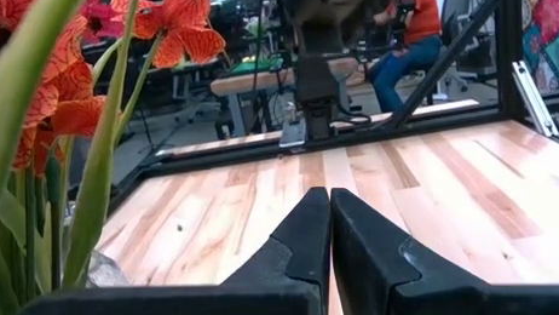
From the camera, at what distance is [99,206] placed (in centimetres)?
10.5

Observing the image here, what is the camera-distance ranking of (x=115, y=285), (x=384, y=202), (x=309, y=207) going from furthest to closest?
(x=384, y=202)
(x=115, y=285)
(x=309, y=207)

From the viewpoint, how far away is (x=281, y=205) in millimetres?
574

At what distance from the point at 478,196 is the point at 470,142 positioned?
0.639ft

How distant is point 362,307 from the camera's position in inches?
2.94

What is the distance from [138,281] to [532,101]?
0.673 meters

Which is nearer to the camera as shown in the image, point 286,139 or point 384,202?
point 384,202

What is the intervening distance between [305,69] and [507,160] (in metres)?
0.357

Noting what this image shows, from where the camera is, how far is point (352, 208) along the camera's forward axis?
0.090 metres

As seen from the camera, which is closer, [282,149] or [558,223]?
[558,223]

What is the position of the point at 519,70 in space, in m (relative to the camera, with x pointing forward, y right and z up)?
(0.678, 0.431, 0.155)

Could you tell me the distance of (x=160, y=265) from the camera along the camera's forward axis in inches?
18.95

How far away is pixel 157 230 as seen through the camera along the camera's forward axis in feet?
1.870

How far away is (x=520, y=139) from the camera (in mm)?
624

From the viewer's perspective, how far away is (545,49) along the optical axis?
10.119ft

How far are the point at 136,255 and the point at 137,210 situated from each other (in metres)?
0.150

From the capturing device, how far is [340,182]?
607 millimetres

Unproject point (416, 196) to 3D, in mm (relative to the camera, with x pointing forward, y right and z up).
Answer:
(519, 183, -52)

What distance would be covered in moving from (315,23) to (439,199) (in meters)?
0.309

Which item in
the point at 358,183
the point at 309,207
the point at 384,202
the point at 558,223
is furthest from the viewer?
the point at 358,183

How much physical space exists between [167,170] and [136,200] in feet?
0.386

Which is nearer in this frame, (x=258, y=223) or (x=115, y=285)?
(x=115, y=285)

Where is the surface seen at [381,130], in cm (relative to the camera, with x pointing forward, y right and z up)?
(75.1, 19.8, 5.3)
